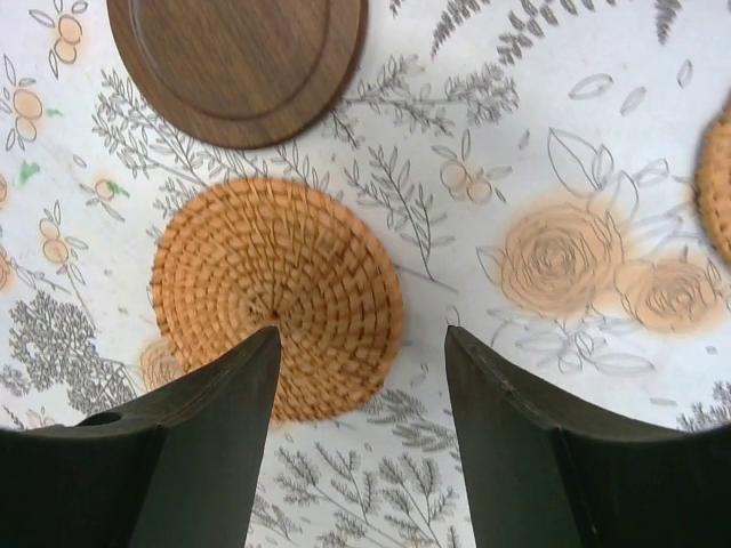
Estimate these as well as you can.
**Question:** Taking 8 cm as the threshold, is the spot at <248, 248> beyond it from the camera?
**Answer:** Yes

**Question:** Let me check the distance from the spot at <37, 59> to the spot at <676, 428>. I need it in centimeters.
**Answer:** About 28.7 cm

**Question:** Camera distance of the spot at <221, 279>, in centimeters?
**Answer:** About 18.1 cm

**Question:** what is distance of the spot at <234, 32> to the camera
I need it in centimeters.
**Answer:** About 14.7 cm

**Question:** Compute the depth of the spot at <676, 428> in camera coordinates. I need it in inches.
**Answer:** About 6.9 in

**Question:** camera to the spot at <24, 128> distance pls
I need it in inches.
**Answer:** About 7.1 in

